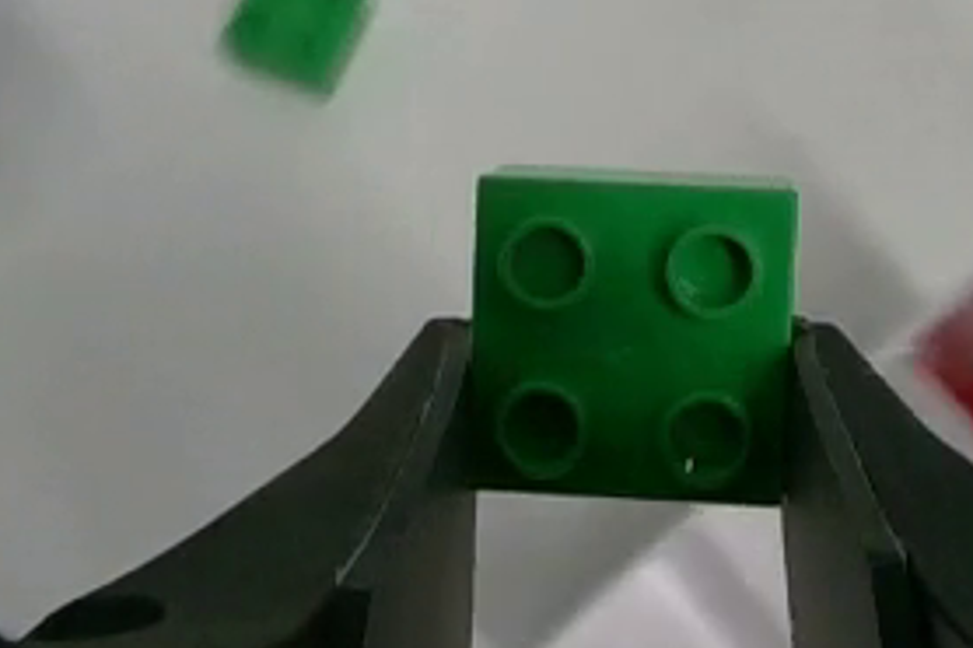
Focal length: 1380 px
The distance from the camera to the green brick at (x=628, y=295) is 0.13 meters.
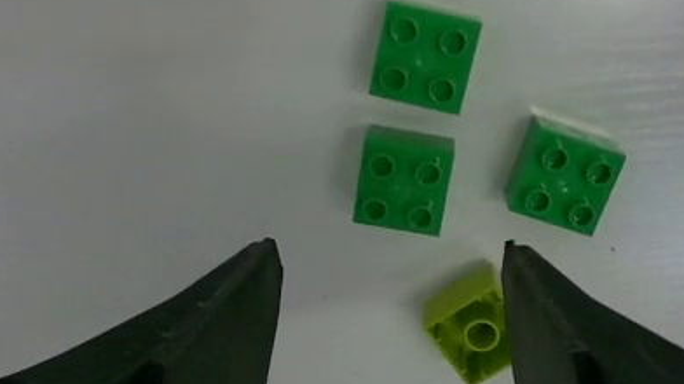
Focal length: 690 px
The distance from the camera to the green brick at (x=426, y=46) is 0.22 meters.
